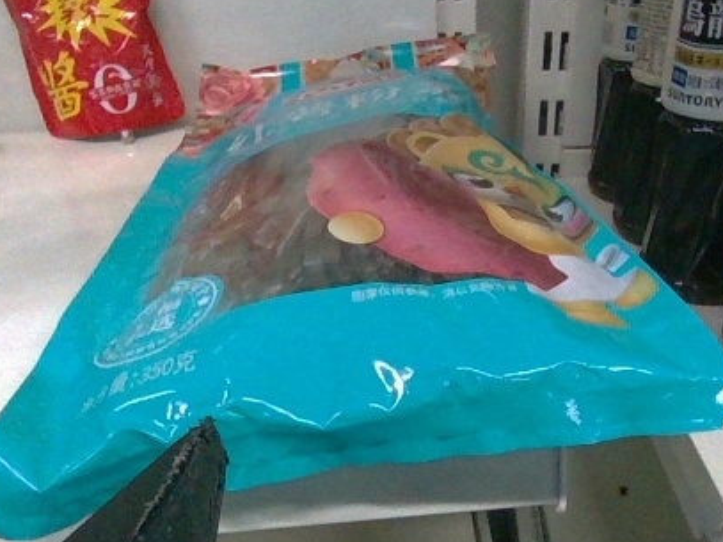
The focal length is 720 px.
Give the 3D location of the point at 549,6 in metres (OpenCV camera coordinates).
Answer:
(0.133, -0.186, 0.498)

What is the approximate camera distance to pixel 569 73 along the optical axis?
0.518 metres

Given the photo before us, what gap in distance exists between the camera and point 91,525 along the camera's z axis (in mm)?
81

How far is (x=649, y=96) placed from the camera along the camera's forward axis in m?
0.394

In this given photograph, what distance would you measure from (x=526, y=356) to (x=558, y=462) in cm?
5.2

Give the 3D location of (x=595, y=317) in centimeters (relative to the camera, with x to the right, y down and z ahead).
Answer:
(7.2, 1.4, 21.5)

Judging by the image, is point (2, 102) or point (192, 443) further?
point (2, 102)

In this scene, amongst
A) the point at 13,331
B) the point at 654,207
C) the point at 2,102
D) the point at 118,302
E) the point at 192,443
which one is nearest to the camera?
the point at 192,443

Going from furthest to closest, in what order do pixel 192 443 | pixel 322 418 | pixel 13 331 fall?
pixel 13 331 > pixel 322 418 > pixel 192 443

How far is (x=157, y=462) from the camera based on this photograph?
9.1cm

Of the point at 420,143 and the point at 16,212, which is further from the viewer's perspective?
the point at 16,212

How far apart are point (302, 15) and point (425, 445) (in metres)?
0.387

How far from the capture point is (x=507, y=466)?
0.224 metres

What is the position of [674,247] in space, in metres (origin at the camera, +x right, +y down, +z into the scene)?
(0.165, -0.012, 0.362)

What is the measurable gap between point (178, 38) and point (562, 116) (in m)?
0.278

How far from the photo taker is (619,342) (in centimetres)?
20.2

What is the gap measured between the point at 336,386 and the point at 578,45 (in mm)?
404

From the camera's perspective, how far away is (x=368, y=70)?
1.620ft

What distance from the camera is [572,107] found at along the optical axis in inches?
20.82

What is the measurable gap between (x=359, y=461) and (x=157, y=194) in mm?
212

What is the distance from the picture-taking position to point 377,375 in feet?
0.632

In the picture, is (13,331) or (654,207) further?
(654,207)

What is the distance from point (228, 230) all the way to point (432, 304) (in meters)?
0.105
